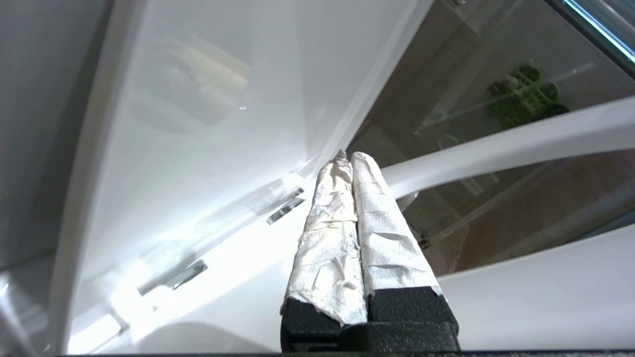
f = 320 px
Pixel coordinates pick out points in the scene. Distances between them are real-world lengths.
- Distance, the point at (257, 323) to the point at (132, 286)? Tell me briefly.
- 5 in or so.
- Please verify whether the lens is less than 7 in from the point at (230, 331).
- no
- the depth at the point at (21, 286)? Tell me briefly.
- Approximately 10 in.
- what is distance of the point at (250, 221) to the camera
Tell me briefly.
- Roughly 16 in from the viewpoint.
